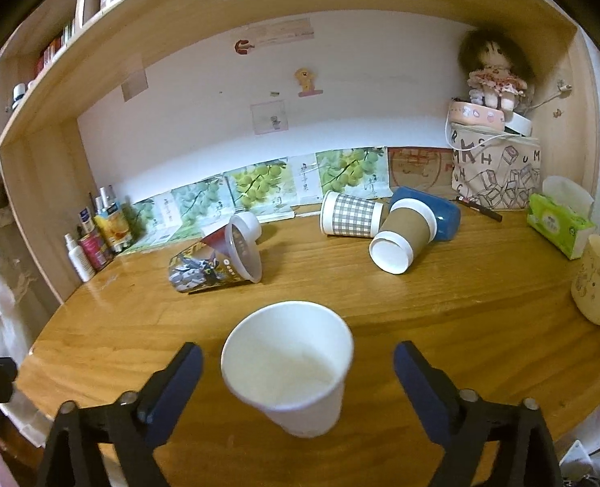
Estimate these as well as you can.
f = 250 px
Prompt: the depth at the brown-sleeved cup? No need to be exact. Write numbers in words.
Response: Twenty-six centimetres

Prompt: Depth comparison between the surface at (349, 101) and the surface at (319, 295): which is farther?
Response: The surface at (349, 101)

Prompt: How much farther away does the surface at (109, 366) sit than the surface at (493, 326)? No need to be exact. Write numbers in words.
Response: Four centimetres

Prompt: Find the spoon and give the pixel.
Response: Not found

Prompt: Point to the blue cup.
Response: (437, 214)

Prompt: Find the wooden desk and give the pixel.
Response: (457, 312)

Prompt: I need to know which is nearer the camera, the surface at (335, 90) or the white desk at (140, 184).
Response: Not found

